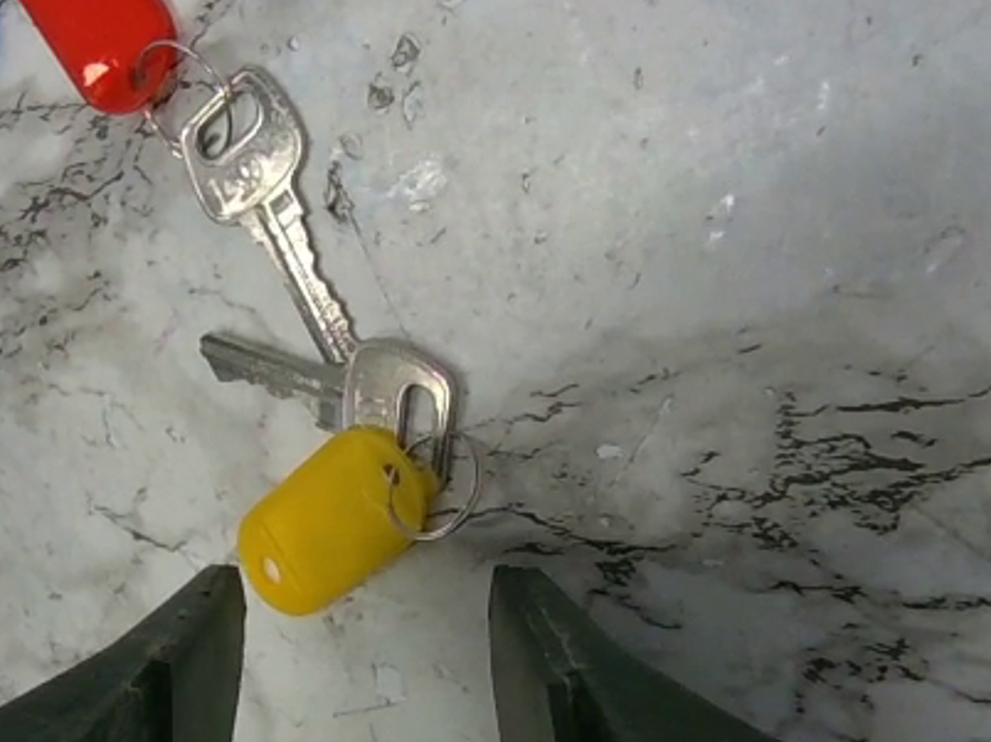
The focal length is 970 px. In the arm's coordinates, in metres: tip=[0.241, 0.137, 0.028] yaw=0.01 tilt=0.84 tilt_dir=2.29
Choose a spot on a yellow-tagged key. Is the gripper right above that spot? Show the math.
Yellow-tagged key: pixel (321, 533)
Spot straight below the gripper: (419, 557)
Offset right in the picture ≈ -0.019 m
Offset up in the picture ≈ 0.001 m
Picture right, in the arm's axes = (cos(yaw), sin(yaw)) = (cos(0.01), sin(0.01)) = (1.000, 0.010)
Picture up, in the arm's axes = (-sin(yaw), cos(yaw)) = (-0.010, 1.000)
Move = offset right × picture right + offset up × picture up = -0.019 × (1.000, 0.010) + 0.001 × (-0.010, 1.000) = (-0.019, 0.001) m
Target = tip + move = (0.241, 0.137) + (-0.019, 0.001) = (0.222, 0.138) m
Distance to move = √((-0.019)² + 0.001²) = 0.019 m
Lined up (within 0.02 m)? 0.019 < 0.02, so yes
